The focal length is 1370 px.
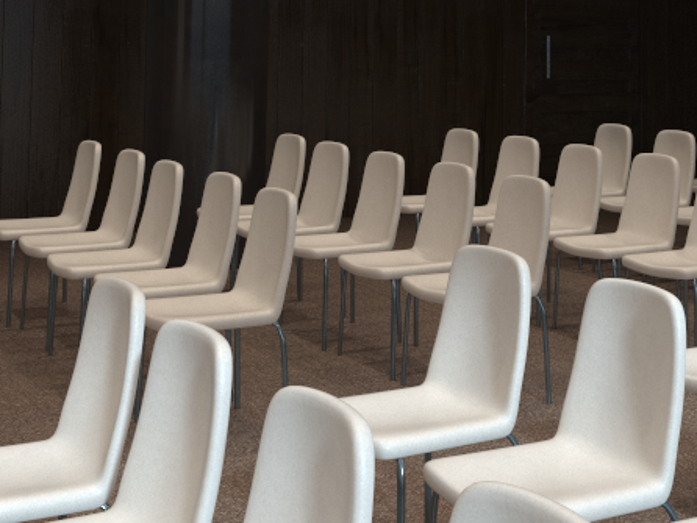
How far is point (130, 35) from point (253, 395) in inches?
191

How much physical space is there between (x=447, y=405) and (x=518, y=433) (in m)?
1.42

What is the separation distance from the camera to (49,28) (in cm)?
989

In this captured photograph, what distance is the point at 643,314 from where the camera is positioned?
357 cm

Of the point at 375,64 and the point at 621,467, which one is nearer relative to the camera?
the point at 621,467

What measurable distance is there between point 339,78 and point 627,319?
762cm

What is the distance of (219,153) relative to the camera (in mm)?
8765

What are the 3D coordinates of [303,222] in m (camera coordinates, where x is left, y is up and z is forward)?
(0.24, 0.22, 7.72)

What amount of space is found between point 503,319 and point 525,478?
2.13ft

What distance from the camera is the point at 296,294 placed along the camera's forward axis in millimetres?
8157

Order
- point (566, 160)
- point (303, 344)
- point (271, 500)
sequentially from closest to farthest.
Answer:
point (271, 500) < point (303, 344) < point (566, 160)

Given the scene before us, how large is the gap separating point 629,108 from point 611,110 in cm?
20

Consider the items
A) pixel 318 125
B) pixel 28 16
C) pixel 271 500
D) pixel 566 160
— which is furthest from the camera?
pixel 318 125

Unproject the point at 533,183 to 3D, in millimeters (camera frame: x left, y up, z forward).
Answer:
(-796, 328, 5969)

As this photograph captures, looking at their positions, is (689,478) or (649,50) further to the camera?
(649,50)

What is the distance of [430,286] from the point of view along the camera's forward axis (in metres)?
5.91

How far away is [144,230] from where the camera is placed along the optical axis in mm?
6699

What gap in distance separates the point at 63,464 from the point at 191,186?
5.24m

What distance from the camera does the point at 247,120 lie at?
884 centimetres

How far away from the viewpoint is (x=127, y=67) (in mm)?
10210

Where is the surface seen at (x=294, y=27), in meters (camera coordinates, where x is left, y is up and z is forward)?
(0.44, 1.82, 10.78)

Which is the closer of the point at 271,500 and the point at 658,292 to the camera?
the point at 271,500

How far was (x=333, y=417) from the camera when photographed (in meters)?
2.48
